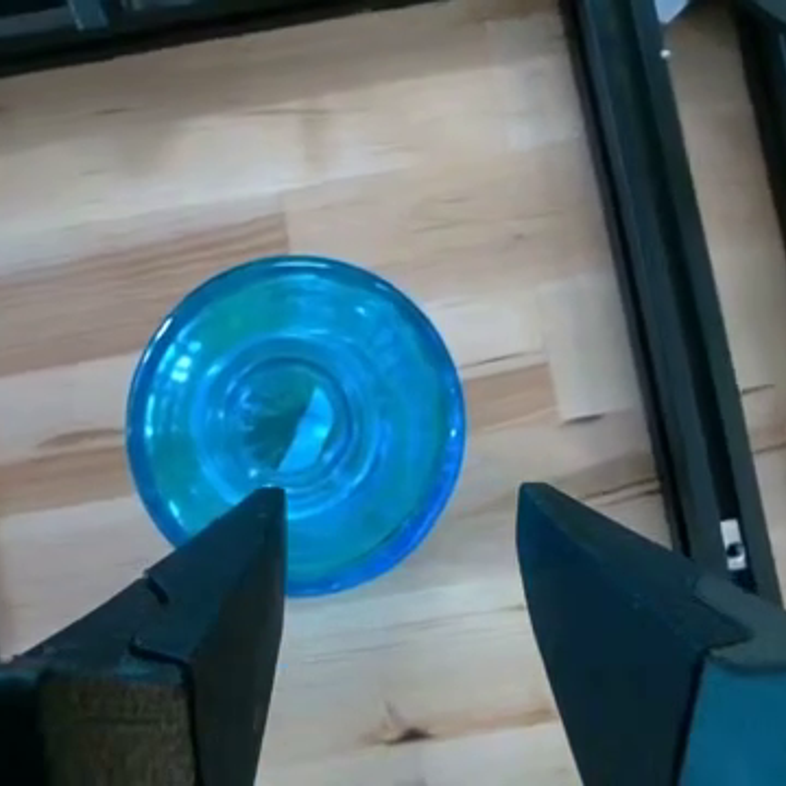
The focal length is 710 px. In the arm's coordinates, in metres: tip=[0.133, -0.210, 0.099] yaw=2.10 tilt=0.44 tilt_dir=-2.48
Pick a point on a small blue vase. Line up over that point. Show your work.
Small blue vase: at (295, 426)
Where the gripper would land: (399, 498)
Error right in the image ≈ -0.021 m
Error up in the image ≈ 0.014 m
Image right, in the arm's axes = (cos(yaw), sin(yaw)) = (cos(2.10), sin(2.10)) = (-0.505, 0.863)
Image up, in the arm's axes = (-sin(yaw), cos(yaw)) = (-0.863, -0.505)
Move = error right × image right + error up × image up = -0.021 × (-0.505, 0.863) + 0.014 × (-0.863, -0.505) = (-0.001, -0.025) m
Target = tip + move = (0.133, -0.210) + (-0.001, -0.025) = (0.132, -0.235) m
Distance to move = √((-0.001)² + (-0.025)²) = 0.025 m
Lined up before the move (within 0.02 m)? 0.025 ≥ 0.02, so no
